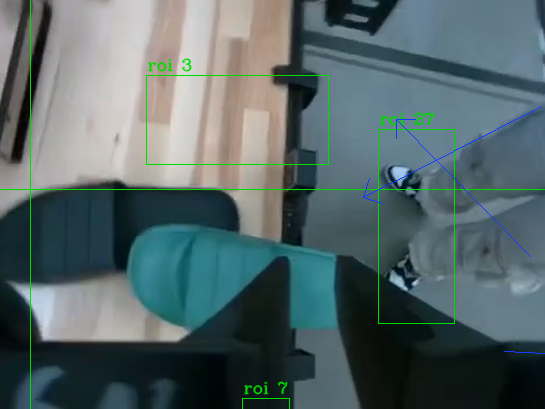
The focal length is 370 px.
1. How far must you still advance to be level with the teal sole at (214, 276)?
Along where the gripper points, the separation between its tips and the teal sole at (214, 276) is 20.8 centimeters.
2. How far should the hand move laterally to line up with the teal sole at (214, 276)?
Taken left-right from the claw, the teal sole at (214, 276) is located 7.5 centimeters to the left.
